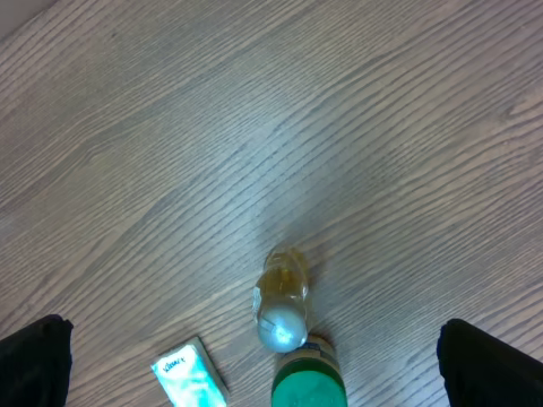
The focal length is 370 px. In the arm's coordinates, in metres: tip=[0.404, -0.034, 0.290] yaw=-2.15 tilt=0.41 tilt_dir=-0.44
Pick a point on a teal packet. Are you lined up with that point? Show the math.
Teal packet: pixel (184, 371)
Where the gripper would land: (281, 229)
Offset right in the picture ≈ -0.098 m
Offset up in the picture ≈ -0.146 m
Picture right, in the arm's axes = (cos(yaw), sin(yaw)) = (cos(-2.15), sin(-2.15)) = (-0.547, -0.837)
Picture up, in the arm's axes = (-sin(yaw), cos(yaw)) = (0.837, -0.547)
Move = offset right × picture right + offset up × picture up = -0.098 × (-0.547, -0.837) + (-0.146) × (0.837, -0.547) = (-0.069, 0.162) m
Goal = tip + move = (0.404, -0.034) + (-0.069, 0.162) = (0.335, 0.128) m
Length of the move = √((-0.069)² + 0.162²) = 0.176 m
Lined up (within 0.02 m)? 0.176 ≥ 0.02, so no
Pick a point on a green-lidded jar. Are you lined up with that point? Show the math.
Green-lidded jar: pixel (308, 386)
Where the gripper would land: (281, 229)
Offset right in the picture ≈ 0.025 m
Offset up in the picture ≈ -0.124 m
Picture right, in the arm's axes = (cos(yaw), sin(yaw)) = (cos(-2.15), sin(-2.15)) = (-0.547, -0.837)
Picture up, in the arm's axes = (-sin(yaw), cos(yaw)) = (0.837, -0.547)
Move = offset right × picture right + offset up × picture up = 0.025 × (-0.547, -0.837) + (-0.124) × (0.837, -0.547) = (-0.117, 0.047) m
Goal = tip + move = (0.404, -0.034) + (-0.117, 0.047) = (0.287, 0.013) m
Length of the move = √((-0.117)² + 0.047²) = 0.126 m
Lined up (within 0.02 m)? 0.126 ≥ 0.02, so no
